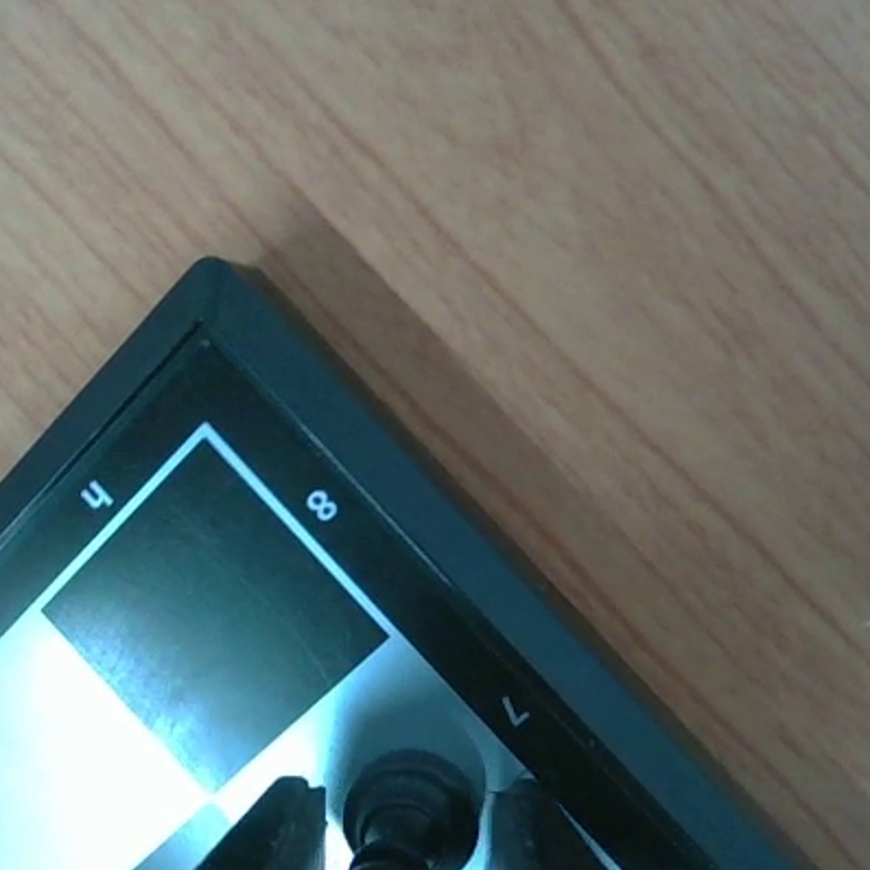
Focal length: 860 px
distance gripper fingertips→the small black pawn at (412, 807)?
3 millimeters
